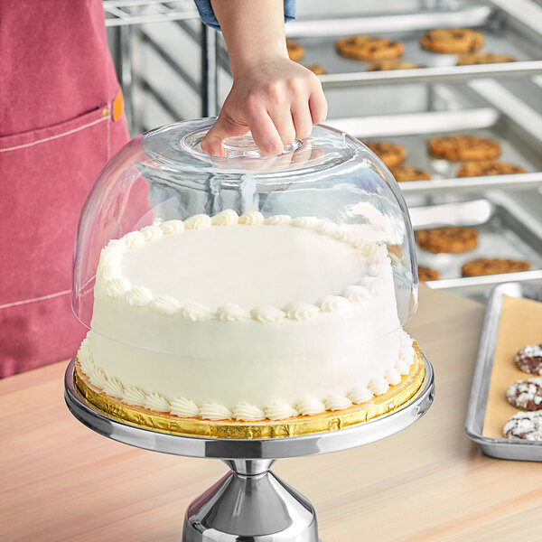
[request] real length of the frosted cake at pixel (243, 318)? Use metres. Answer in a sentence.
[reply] Taking its longest dimension, the frosted cake at pixel (243, 318) measures about 0.26 meters.
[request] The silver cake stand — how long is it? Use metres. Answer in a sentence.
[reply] The real-world length of the silver cake stand comes to approximately 0.30 meters.
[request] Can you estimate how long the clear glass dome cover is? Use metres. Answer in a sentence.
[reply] Physically, the clear glass dome cover is about 0.29 meters in length.
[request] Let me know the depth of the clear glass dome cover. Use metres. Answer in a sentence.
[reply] Relative to the camera, the clear glass dome cover sits at a depth of 1.31 meters.
